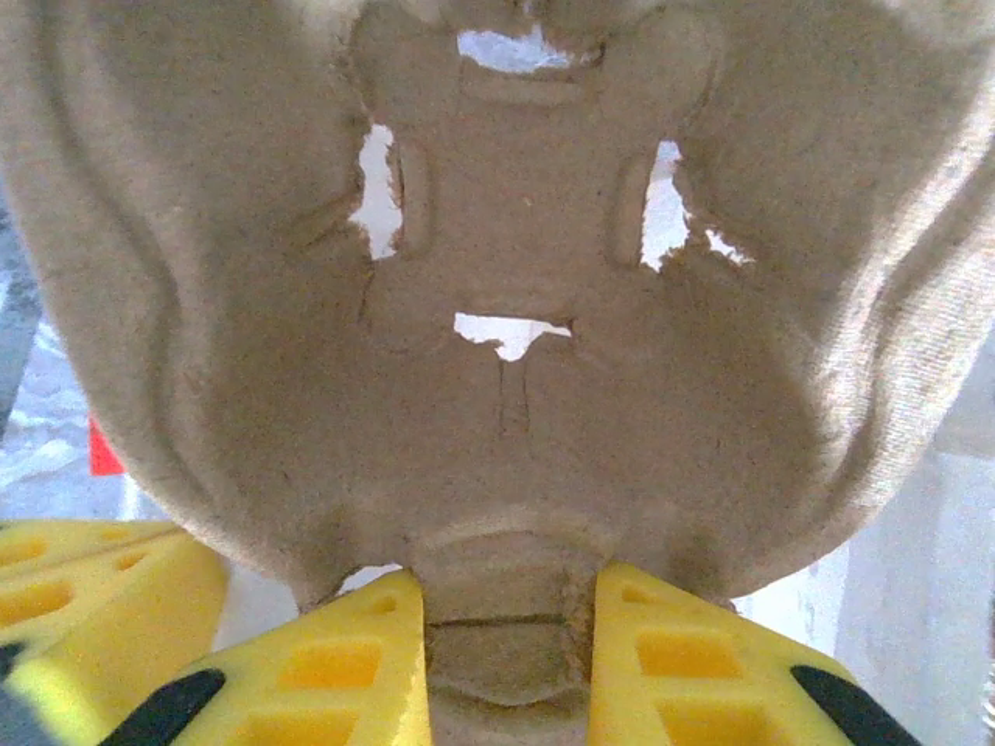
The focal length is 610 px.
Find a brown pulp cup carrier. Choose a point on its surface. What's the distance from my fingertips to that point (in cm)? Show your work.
Where the fingertips would meet: at (506, 603), depth: about 9.3 cm
Brown pulp cup carrier: at (513, 280), depth: about 10.4 cm
Forward = object depth - fingertip depth = 10.4 - 9.3 = 1.1 cm
Right of the fingertips: about 0.1 cm
Down from the fingertips: about -5.1 cm
Distance = sqrt(forward^2 + right^2 + down^2) = sqrt(1.1^2 + 0.1^2 + (-5.1)^2) = 5.2 cm
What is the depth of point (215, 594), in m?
0.115
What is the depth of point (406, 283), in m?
0.101
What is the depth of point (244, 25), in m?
0.068
